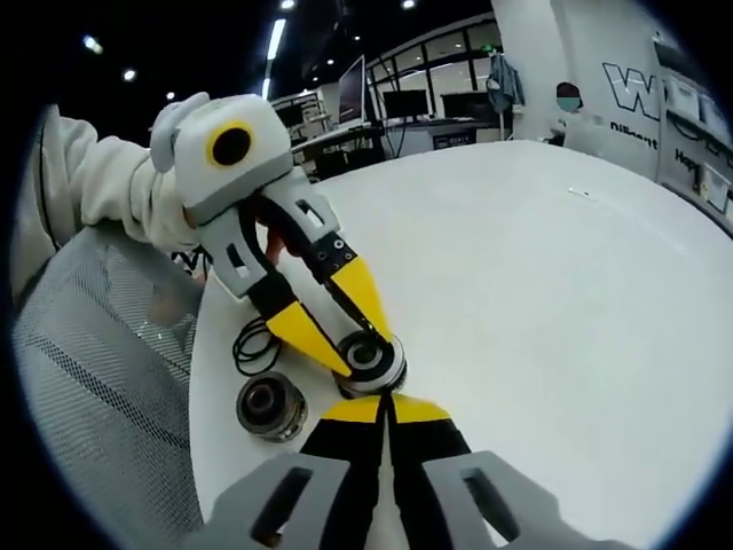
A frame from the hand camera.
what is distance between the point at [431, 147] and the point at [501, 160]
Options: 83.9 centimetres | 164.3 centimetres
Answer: 164.3 centimetres
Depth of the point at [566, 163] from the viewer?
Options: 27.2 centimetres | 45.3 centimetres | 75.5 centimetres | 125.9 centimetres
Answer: 45.3 centimetres
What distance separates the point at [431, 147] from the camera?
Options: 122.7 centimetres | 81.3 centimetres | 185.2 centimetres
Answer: 185.2 centimetres
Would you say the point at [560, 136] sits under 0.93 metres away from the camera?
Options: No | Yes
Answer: No
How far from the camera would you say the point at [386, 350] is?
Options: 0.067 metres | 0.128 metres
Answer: 0.128 metres
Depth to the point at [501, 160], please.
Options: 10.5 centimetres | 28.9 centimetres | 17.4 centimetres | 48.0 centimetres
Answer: 48.0 centimetres
